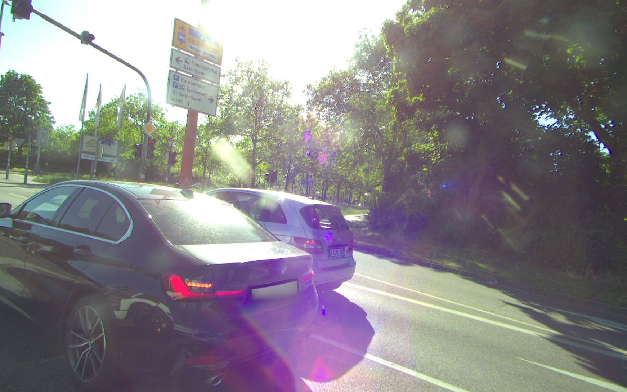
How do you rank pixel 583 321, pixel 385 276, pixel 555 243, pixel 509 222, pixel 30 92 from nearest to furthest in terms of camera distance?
pixel 583 321
pixel 385 276
pixel 555 243
pixel 509 222
pixel 30 92

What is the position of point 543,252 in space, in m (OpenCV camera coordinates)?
(7.48, 1.76, 11.55)

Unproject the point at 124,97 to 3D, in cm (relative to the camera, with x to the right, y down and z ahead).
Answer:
(-1877, -947, 3544)

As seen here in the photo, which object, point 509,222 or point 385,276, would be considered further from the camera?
point 509,222

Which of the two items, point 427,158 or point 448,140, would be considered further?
point 427,158

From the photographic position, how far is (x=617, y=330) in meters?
6.51

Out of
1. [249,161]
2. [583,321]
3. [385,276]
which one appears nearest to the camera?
[583,321]

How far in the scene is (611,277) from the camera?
411 inches

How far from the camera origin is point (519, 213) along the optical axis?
567 inches

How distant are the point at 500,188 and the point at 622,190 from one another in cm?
449

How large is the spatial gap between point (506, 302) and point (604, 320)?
1819 millimetres

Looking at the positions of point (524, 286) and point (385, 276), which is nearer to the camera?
point (385, 276)

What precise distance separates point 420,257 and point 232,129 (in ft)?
83.3

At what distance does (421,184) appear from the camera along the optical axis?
65.7ft

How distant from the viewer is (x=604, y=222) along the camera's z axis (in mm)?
11604

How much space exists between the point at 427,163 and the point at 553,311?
948cm

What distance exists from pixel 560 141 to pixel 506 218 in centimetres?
335

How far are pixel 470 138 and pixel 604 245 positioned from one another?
499 cm

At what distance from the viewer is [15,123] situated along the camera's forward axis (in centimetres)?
5072

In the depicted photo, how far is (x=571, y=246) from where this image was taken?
1130cm

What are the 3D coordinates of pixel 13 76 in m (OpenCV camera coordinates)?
(-45.30, -17.34, 53.70)

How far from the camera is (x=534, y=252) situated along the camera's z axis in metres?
11.8

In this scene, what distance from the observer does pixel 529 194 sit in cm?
1564
